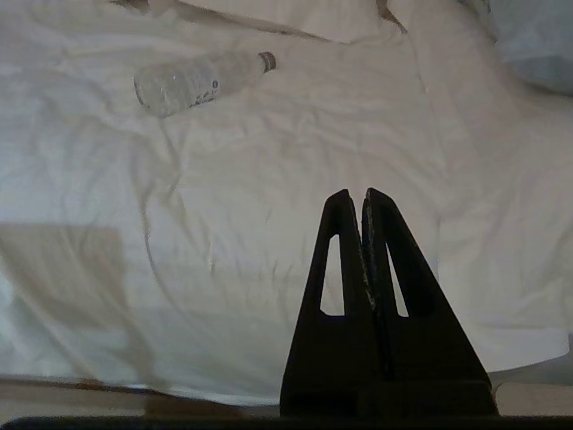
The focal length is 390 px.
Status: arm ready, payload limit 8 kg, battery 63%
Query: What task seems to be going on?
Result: A robot gripper seems to be getting ready to pick up a clear bottle from a white sheet.
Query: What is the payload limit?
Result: The payload limit is 8 kg.
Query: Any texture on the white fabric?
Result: The white fabric is covered in wrinkles and creases.
Query: What does the bottle near [200, 80] measure across?
Result: 6.6 cm
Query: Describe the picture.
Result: A closed black gripper points over a wrinkled white sheet, with a clear plastic bottle lying on its side at the upper left.
